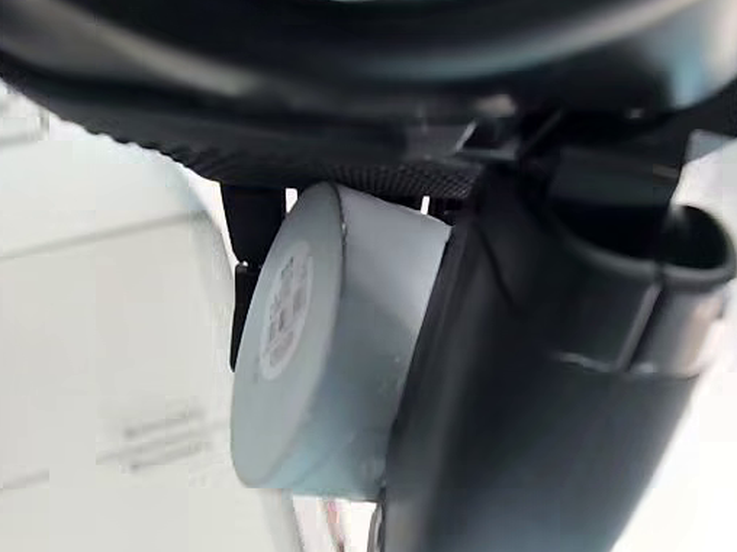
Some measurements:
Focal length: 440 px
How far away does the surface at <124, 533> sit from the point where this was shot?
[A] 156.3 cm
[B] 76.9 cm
[B] 76.9 cm

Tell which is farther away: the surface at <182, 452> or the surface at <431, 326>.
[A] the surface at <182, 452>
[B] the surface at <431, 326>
[A] the surface at <182, 452>

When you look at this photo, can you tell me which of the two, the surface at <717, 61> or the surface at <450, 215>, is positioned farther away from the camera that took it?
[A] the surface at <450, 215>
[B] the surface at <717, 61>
[A] the surface at <450, 215>

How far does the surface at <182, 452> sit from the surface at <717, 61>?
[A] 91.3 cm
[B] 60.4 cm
[A] 91.3 cm

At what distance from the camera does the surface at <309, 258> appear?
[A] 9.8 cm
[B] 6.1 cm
[A] 9.8 cm

